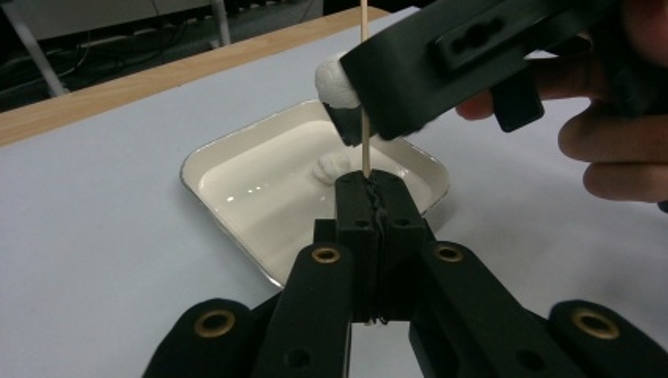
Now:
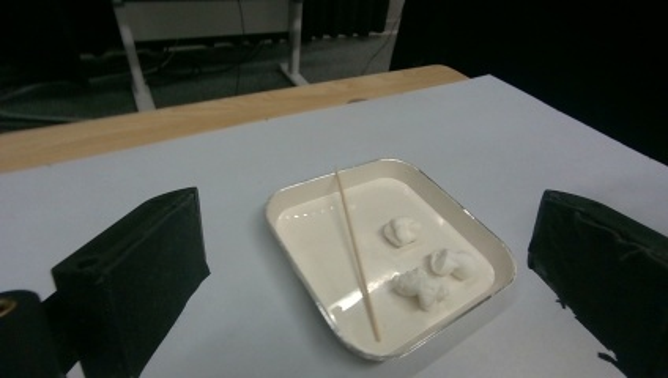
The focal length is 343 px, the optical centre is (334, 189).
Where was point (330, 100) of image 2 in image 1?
[249, 57]
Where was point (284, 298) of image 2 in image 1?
[214, 258]
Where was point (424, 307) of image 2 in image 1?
hidden
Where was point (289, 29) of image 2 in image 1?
[210, 2]
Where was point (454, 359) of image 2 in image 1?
hidden
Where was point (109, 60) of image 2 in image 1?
[15, 68]
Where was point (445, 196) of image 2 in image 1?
hidden
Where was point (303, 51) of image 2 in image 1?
[231, 24]
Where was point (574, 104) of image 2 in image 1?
hidden
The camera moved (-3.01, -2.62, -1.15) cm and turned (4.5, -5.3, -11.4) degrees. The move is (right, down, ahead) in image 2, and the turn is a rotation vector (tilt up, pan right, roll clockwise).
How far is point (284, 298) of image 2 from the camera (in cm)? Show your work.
Match in image 1: (214, 258)
Lens distortion: small
With the camera's turn undone = (214, 258) rotated by (-4.5, 5.3, 11.4) degrees = (233, 262)
Shift in x = 233 - 284 = -51 px
Pixels from centre = 233 - 334 = -101 px
Depth = (focal length · move right - pixels from centre · move ahead) / shift = (343 · (-3.01) - (-101) · (-1.15)) / (-51) = (-1032.43 - 116.15) / (-51) = -1148.58 / (-51) = 22.5 cm
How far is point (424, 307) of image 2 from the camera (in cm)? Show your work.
Match in image 1: hidden, so can't triangulate
Estimated depth ≈ 22.7 cm
